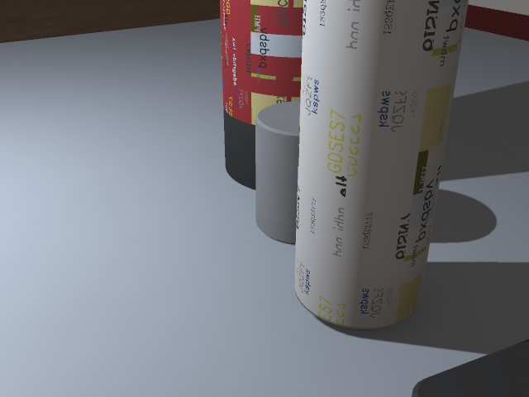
Relative to the camera, the spot at pixel (324, 231) sits at a depth of 21.0 cm.
The spot at pixel (290, 247) is more remote from the camera than the spot at pixel (36, 341) by 6.0 cm.
From the camera, the spot at pixel (197, 315) is more distant than the spot at pixel (429, 63) by 5.9 cm.
The spot at pixel (273, 59) sits 29.6 cm from the camera.
